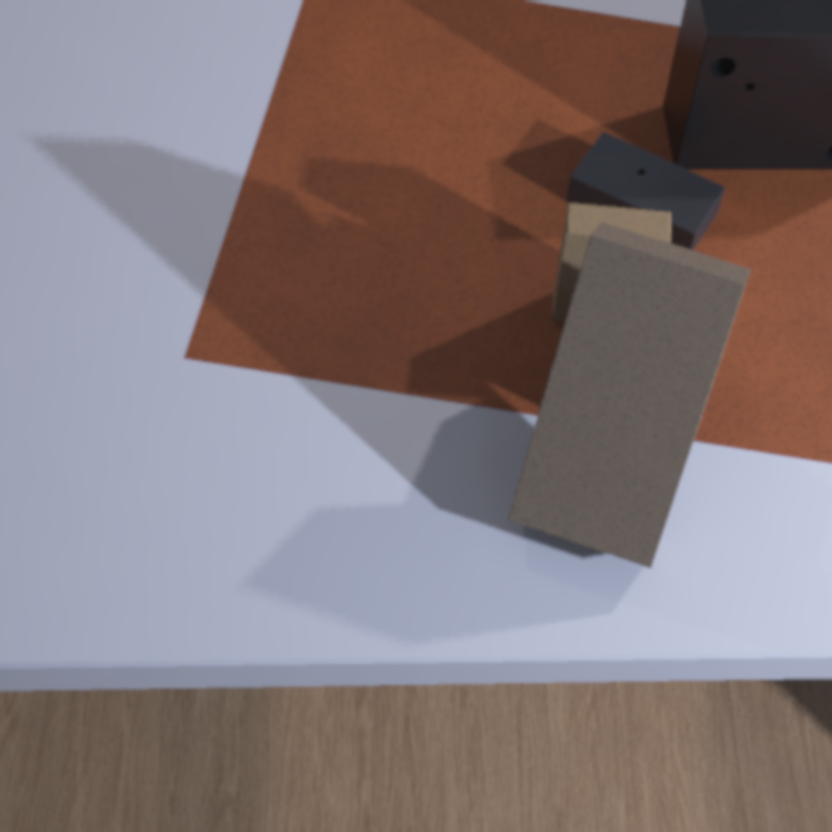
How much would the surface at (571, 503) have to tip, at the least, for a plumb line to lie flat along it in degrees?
about 36°
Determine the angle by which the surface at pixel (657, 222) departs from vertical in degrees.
about 90°
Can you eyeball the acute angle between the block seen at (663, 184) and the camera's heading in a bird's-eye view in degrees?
about 61°
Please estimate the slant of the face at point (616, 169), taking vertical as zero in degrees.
about 90°
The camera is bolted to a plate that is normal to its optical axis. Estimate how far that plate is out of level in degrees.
about 33°
